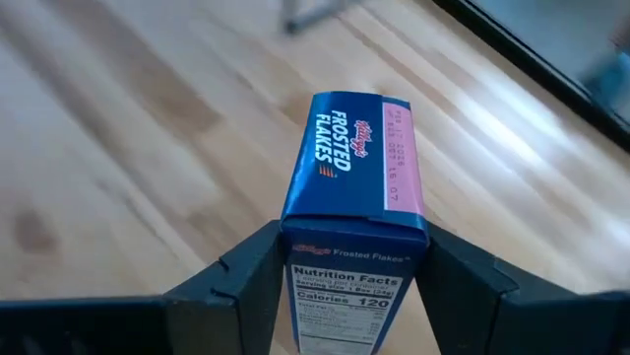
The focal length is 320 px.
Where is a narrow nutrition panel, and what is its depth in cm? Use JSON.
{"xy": [339, 286], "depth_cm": 10.8}
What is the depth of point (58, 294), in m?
0.200
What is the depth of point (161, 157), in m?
0.252
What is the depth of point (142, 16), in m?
0.307
